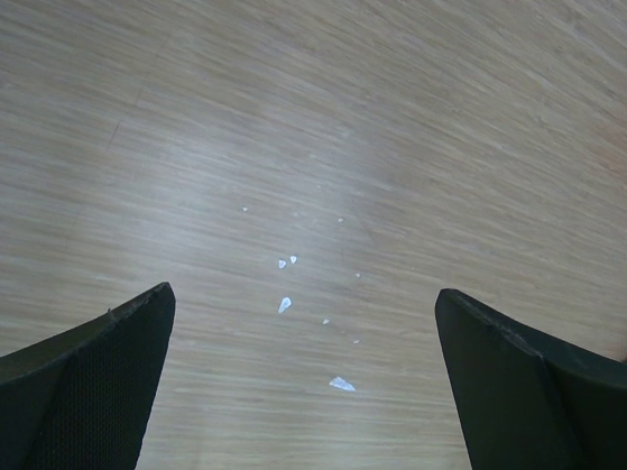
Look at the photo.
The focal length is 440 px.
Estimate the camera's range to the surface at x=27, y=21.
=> 25.3 cm
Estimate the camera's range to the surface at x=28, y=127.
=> 27.4 cm
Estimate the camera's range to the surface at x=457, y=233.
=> 41.7 cm
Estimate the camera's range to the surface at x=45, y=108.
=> 27.3 cm
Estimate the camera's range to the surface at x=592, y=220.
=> 47.0 cm
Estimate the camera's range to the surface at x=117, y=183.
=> 30.4 cm
